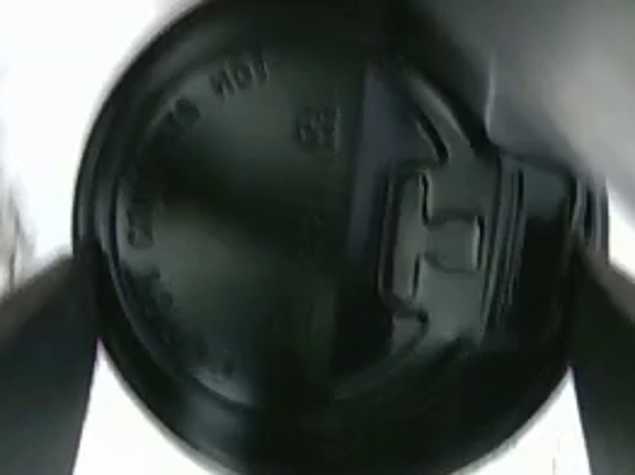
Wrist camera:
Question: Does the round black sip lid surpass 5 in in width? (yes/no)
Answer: No

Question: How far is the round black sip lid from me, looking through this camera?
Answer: Approximately 5.7 in

